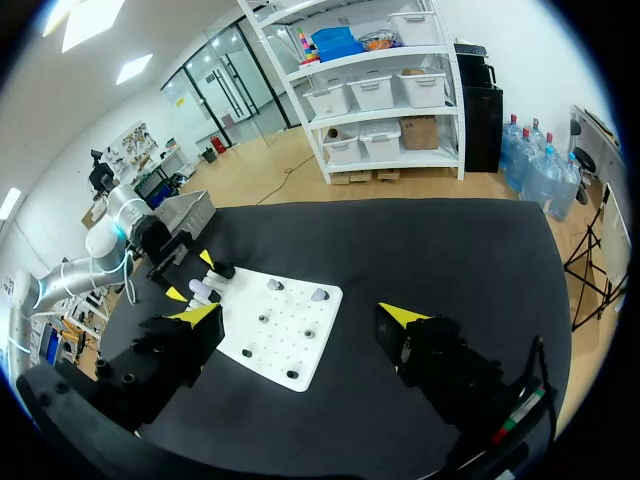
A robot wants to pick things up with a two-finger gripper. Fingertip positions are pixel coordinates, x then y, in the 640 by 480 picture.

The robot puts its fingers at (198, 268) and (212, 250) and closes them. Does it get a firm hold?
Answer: No

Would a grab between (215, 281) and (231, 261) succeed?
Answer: Yes

